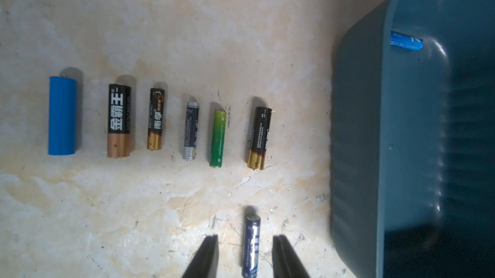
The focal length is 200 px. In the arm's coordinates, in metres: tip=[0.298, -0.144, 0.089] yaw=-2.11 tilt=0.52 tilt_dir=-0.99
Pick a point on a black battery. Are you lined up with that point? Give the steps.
Black battery: at (252, 218)
Going straight down, the gripper lands at: (229, 195)
Offset right in the picture ≈ 0.018 m
Offset up in the picture ≈ -0.017 m
Picture right, in the arm's axes = (cos(yaw), sin(yaw)) = (cos(-2.11), sin(-2.11)) = (-0.513, -0.858)
Picture up, in the arm's axes = (-sin(yaw), cos(yaw)) = (0.858, -0.513)
Move = offset right × picture right + offset up × picture up = 0.018 × (-0.513, -0.858) + (-0.017) × (0.858, -0.513) = (-0.024, -0.007) m
Target = tip + move = (0.298, -0.144) + (-0.024, -0.007) = (0.274, -0.151) m
Length of the move = √((-0.024)² + (-0.007)²) = 0.025 m
Lined up (within 0.02 m)? 0.025 ≥ 0.02, so no
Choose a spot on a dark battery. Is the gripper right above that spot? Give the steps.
Dark battery: at (156, 92)
Going straight down, the gripper lands at: (229, 195)
Offset right in the picture ≈ -0.055 m
Offset up in the picture ≈ 0.078 m
Picture right, in the arm's axes = (cos(yaw), sin(yaw)) = (cos(-2.11), sin(-2.11)) = (-0.513, -0.858)
Picture up, in the arm's axes = (-sin(yaw), cos(yaw)) = (0.858, -0.513)
Move = offset right × picture right + offset up × picture up = -0.055 × (-0.513, -0.858) + 0.078 × (0.858, -0.513) = (0.095, 0.007) m
Target = tip + move = (0.298, -0.144) + (0.095, 0.007) = (0.393, -0.137) m
Length of the move = √(0.095² + 0.007²) = 0.095 m
Lined up (within 0.02 m)? 0.095 ≥ 0.02, so no
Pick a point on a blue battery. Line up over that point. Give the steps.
Blue battery: at (62, 85)
Going straight down, the gripper lands at: (229, 195)
Offset right in the picture ≈ -0.111 m
Offset up in the picture ≈ 0.080 m
Picture right, in the arm's axes = (cos(yaw), sin(yaw)) = (cos(-2.11), sin(-2.11)) = (-0.513, -0.858)
Picture up, in the arm's axes = (-sin(yaw), cos(yaw)) = (0.858, -0.513)
Move = offset right × picture right + offset up × picture up = -0.111 × (-0.513, -0.858) + 0.080 × (0.858, -0.513) = (0.126, 0.054) m
Target = tip + move = (0.298, -0.144) + (0.126, 0.054) = (0.424, -0.090) m
Length of the move = √(0.126² + 0.054²) = 0.137 m
Lined up before moving (within 0.02 m)? 0.137 ≥ 0.02, so no
